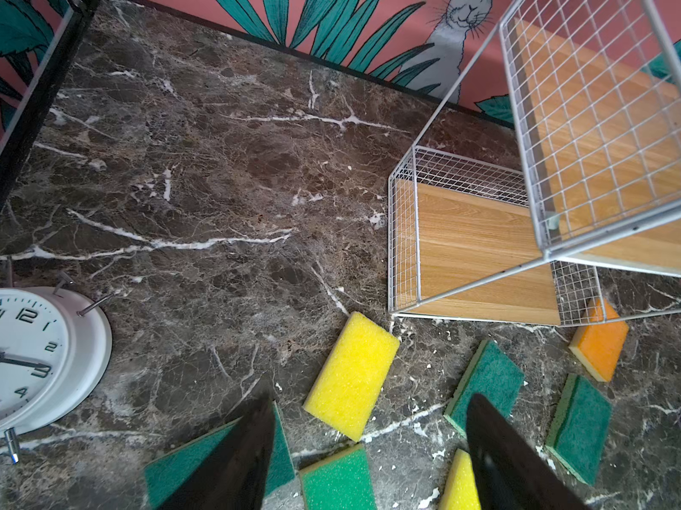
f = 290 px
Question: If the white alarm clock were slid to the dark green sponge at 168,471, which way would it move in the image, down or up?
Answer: down

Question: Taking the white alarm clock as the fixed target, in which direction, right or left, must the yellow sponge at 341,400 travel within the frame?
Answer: left

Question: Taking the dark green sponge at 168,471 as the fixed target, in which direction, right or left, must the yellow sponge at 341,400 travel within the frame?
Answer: left

